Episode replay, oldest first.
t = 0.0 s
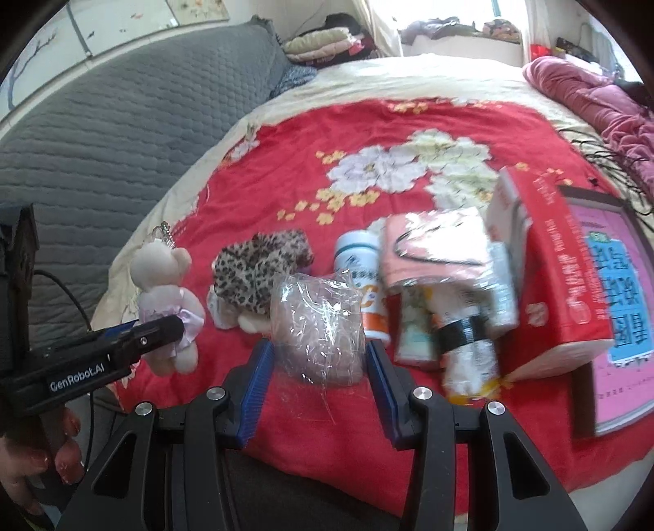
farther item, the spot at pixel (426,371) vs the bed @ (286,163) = bed @ (286,163)
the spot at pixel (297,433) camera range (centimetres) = 17.0
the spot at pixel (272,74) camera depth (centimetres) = 109.6
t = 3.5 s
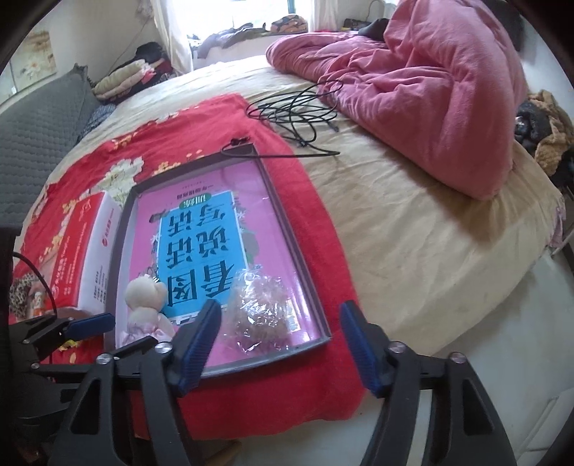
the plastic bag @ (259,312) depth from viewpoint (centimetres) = 16.9
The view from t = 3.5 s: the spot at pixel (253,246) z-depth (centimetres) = 24.7
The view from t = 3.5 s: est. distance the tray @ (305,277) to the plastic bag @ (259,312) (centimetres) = 5.2
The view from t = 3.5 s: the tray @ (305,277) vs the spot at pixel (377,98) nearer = tray @ (305,277)
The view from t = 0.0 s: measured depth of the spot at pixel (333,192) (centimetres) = 36.5
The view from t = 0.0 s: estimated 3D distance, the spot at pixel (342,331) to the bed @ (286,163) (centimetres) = 44.5
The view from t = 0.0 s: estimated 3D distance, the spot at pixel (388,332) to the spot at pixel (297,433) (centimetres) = 11.0
